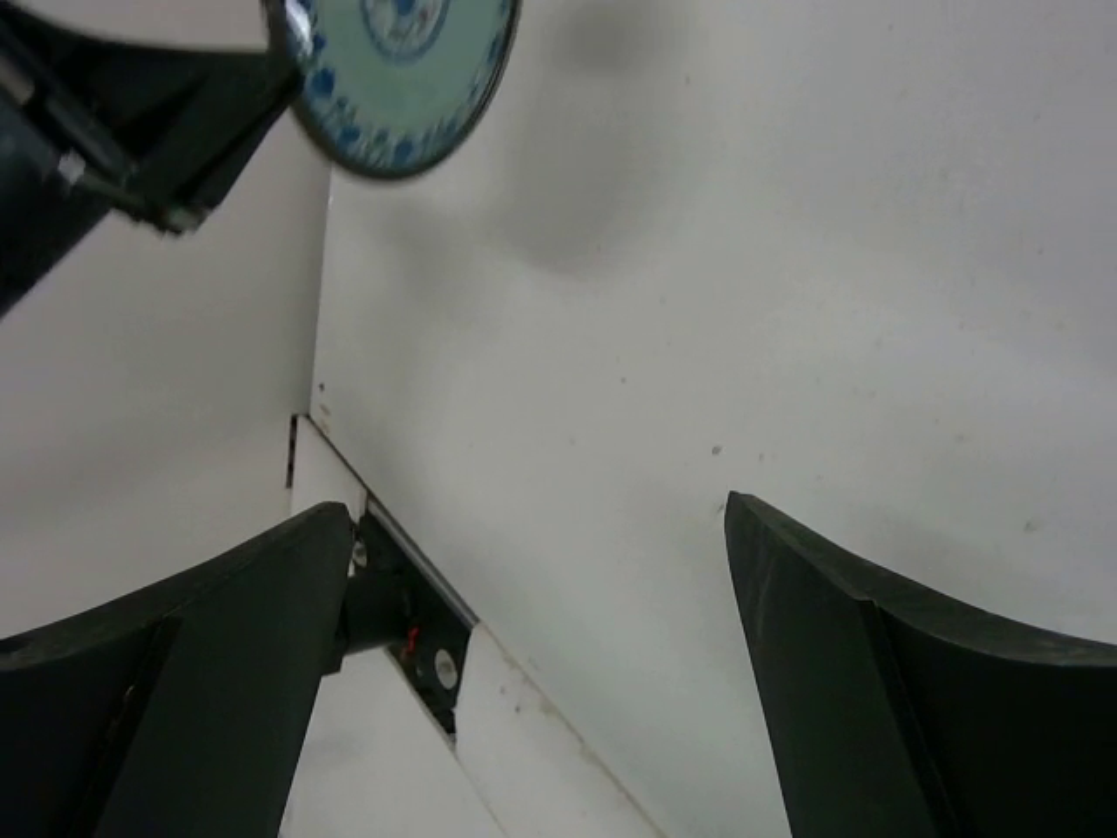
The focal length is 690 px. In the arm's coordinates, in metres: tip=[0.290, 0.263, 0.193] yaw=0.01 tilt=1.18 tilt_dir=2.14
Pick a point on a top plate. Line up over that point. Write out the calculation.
Top plate: at (402, 74)
Going straight down, the gripper lands at: (904, 479)
Gap right in the image: about -0.111 m
Gap up in the image: about 0.153 m
Image right, in the arm's axes = (cos(yaw), sin(yaw)) = (cos(0.01), sin(0.01)) = (1.000, 0.010)
Image up, in the arm's axes = (-sin(yaw), cos(yaw)) = (-0.010, 1.000)
Move = gap right * image right + gap up * image up = -0.111 * (1.000, 0.010) + 0.153 * (-0.010, 1.000) = (-0.113, 0.152) m
Target = tip + move = (0.290, 0.263) + (-0.113, 0.152) = (0.177, 0.415) m
Distance to move = sqrt((-0.113)^2 + 0.152^2) = 0.189 m
Already lined up (within 0.02 m)? 0.189 >= 0.02, so no
